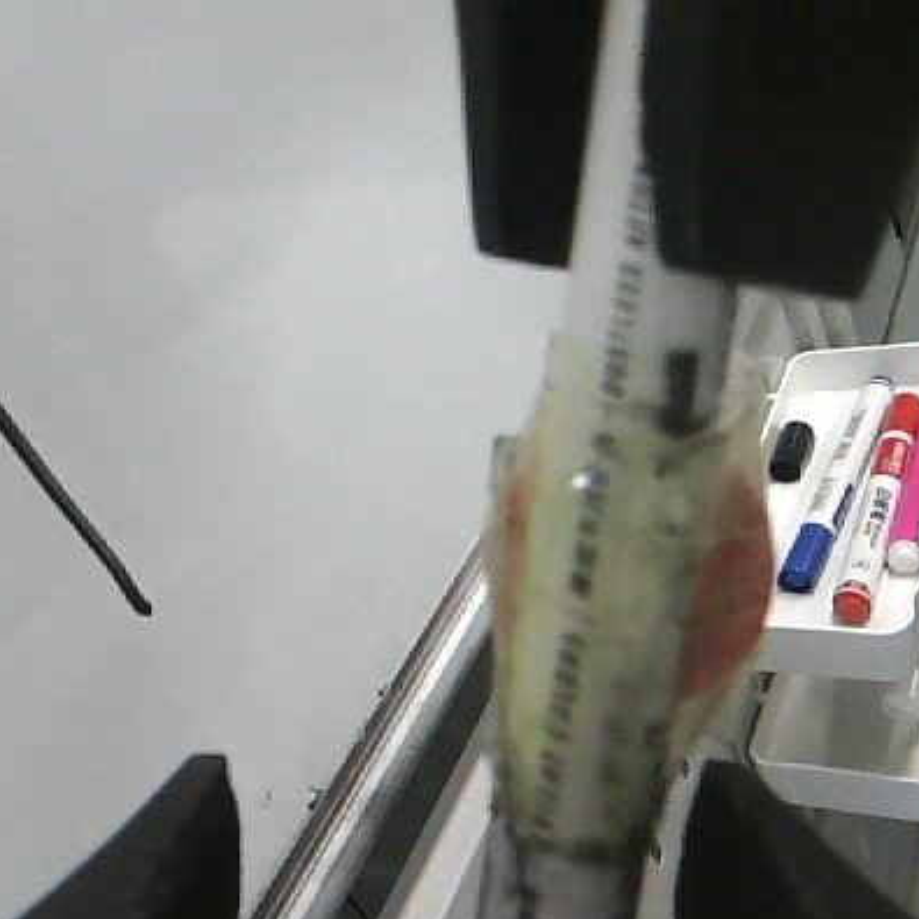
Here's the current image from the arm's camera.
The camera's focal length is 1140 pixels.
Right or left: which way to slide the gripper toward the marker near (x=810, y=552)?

Right, no doubt.

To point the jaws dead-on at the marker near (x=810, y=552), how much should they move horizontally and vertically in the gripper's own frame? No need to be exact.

Move the gripper 0.15 m right and 0.11 m down.

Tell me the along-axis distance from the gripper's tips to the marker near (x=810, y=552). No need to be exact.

0.34 m.

